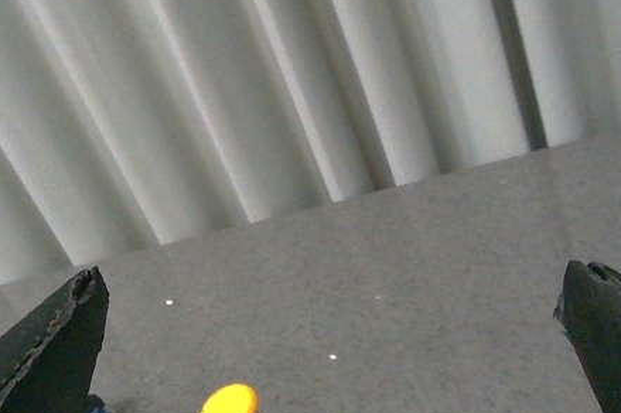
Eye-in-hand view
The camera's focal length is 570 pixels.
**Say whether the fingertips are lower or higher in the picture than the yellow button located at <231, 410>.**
Higher.

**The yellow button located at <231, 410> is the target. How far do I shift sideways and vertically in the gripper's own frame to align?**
Left by 3.1 centimetres and down by 22.0 centimetres.

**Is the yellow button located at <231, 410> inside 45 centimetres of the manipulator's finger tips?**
Yes.

